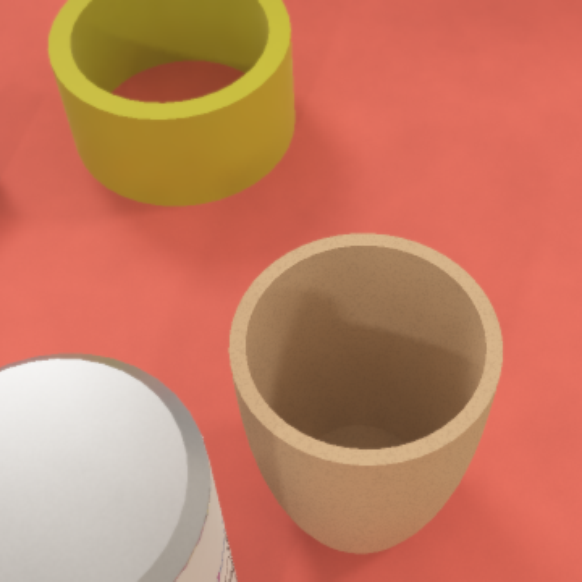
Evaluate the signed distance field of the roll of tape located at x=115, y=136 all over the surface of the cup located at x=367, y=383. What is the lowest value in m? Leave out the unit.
0.099
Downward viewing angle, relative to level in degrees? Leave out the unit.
55
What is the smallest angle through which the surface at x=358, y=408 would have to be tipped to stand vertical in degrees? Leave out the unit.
16
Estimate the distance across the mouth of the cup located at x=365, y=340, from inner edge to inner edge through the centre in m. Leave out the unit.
0.062
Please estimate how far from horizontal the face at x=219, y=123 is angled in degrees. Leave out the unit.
90
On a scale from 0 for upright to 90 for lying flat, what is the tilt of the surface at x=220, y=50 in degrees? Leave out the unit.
0
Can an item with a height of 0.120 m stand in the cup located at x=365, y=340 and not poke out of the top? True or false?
False
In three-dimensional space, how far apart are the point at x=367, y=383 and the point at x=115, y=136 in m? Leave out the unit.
0.134
